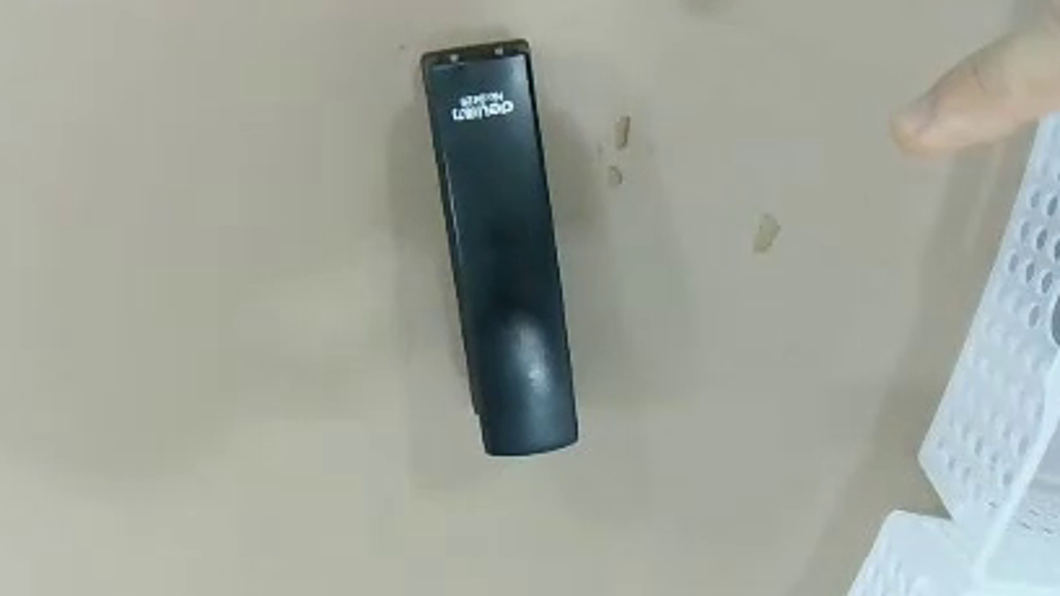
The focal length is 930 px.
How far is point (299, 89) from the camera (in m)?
0.273
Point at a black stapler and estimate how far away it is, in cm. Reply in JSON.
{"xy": [498, 247], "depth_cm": 25.0}
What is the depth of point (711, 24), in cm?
26.7
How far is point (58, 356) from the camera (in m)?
0.309
